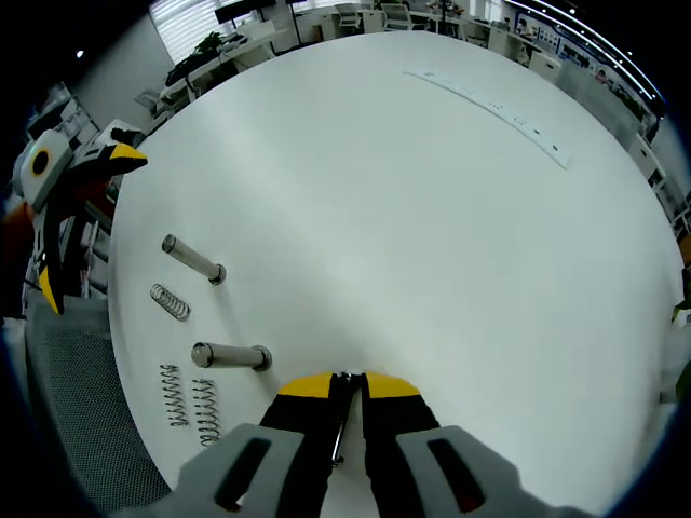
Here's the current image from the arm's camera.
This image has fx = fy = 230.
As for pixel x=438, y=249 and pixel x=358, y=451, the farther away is pixel x=438, y=249.
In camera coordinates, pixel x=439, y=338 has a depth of 5 inches.
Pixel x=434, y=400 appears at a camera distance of 4 inches.
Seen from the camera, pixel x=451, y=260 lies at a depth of 6 inches.
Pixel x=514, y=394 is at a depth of 4 inches.
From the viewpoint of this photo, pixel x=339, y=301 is 6 inches away.
